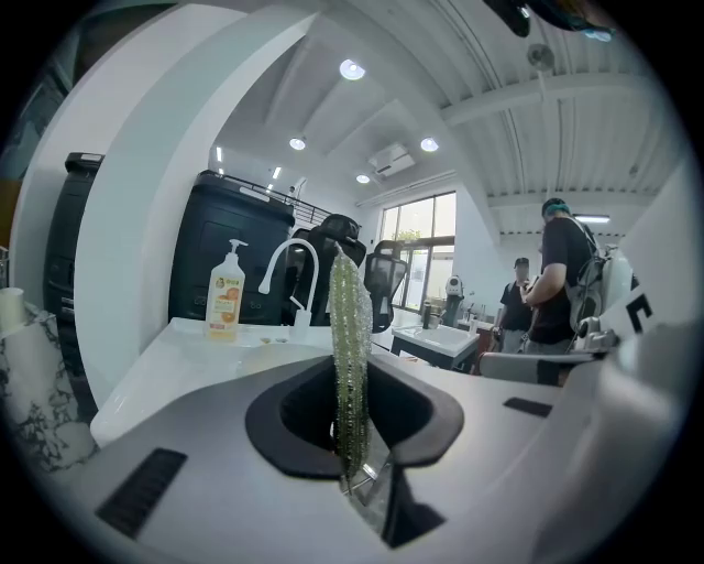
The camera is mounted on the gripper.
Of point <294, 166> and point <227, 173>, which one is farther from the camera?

point <294, 166>

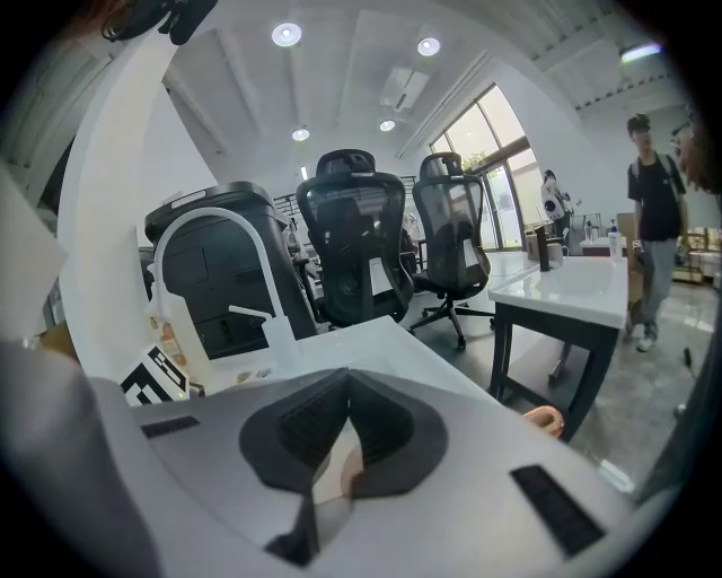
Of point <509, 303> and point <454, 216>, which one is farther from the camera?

point <454, 216>

